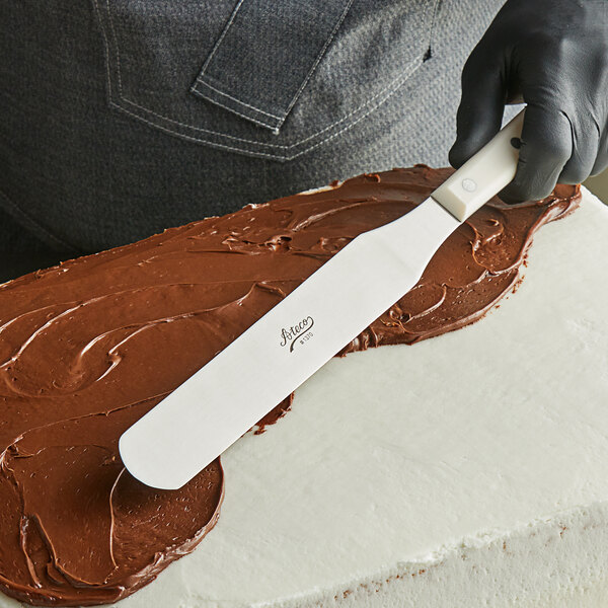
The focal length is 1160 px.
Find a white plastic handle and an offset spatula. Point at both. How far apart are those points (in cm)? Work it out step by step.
White plastic handle: pixel (482, 172), depth ≈ 73.9 cm
Offset spatula: pixel (308, 327), depth ≈ 68.4 cm
Offset in the image plane ≈ 14.8 cm
Depth offset = 73.9 − 68.4 = 5.5 cm
Straight-line distance = √(offset in the image plane² + depth offset²) = √(14.8² + 5.5²) = 15.8 cm
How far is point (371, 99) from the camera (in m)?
0.912
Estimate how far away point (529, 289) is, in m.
0.743
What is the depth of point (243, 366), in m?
0.666
